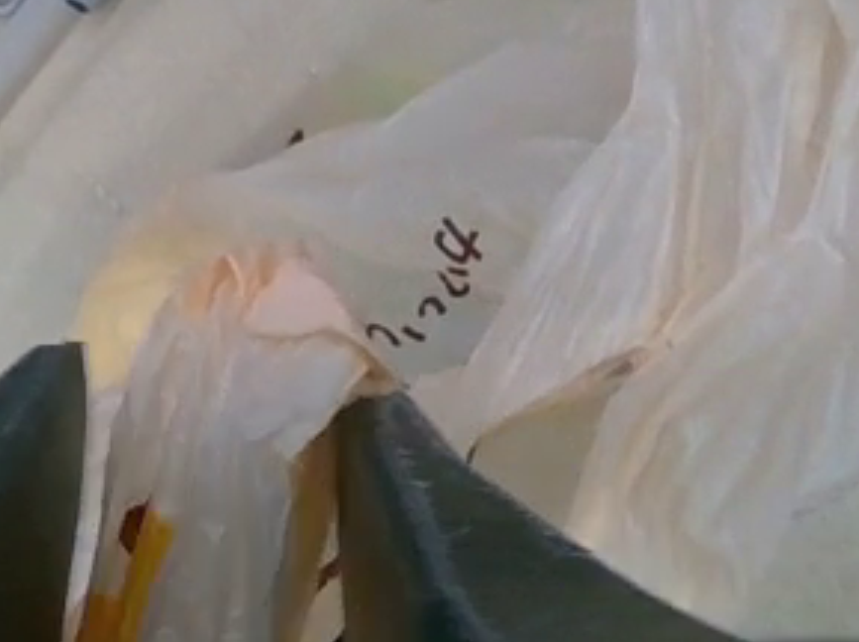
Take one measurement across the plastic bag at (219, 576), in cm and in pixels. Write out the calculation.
Physical span: about 2.3 cm
Edges: (93, 538), (309, 604)
Apparent span = sqrt((309 - 93)^2 + (604 - 538)^2) = 226 px
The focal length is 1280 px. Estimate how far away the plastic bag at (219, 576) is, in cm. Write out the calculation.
Depth = focal length * physical span / apparent span = 1280 * 2.3 / 226 = 13.0 cm
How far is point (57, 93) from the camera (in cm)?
38.9
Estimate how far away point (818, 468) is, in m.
0.168
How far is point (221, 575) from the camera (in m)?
0.125
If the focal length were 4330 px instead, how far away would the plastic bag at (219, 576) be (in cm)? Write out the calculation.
Depth = focal length * physical span / apparent span = 4330 * 2.3 / 226 = 44.1 cm
